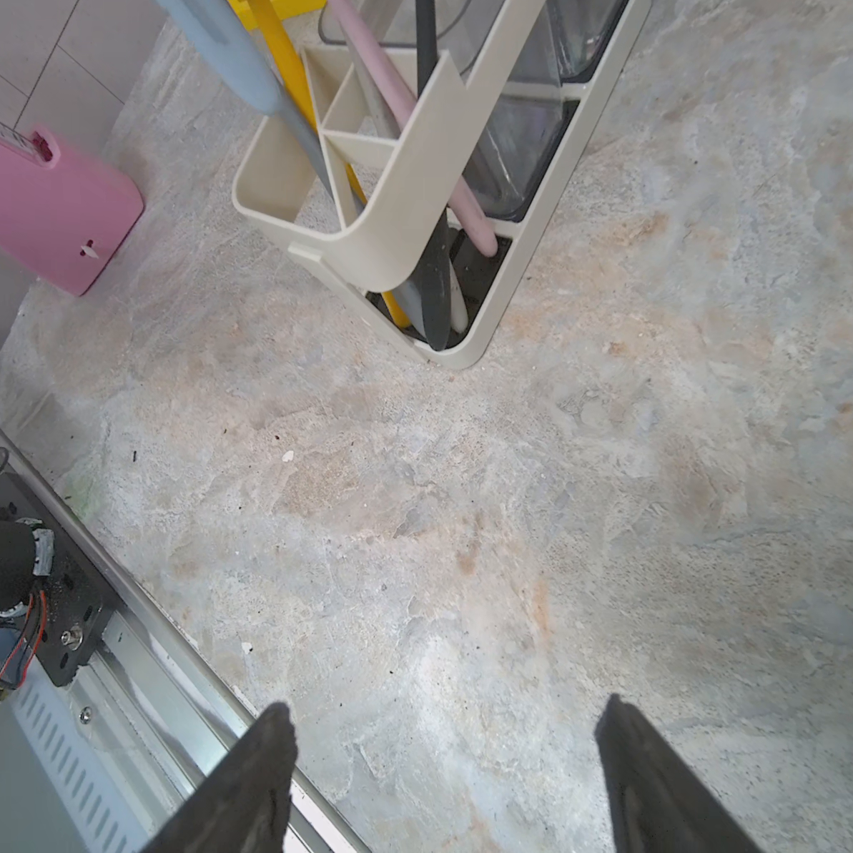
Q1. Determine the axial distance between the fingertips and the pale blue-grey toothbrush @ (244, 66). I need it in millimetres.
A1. 154 millimetres.

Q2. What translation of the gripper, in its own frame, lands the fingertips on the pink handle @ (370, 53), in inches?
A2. 1.2 inches to the left, 5.2 inches up, 6.3 inches forward.

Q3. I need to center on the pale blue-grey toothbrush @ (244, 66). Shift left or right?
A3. Left.

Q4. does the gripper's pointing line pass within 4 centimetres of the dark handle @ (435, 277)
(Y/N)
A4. N.

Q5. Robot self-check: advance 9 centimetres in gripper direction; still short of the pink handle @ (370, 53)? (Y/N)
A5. Y.

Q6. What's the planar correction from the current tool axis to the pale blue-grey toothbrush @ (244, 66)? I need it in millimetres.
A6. 77 millimetres to the left, 127 millimetres up.

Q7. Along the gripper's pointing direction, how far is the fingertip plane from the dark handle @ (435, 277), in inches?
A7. 6.7 inches.

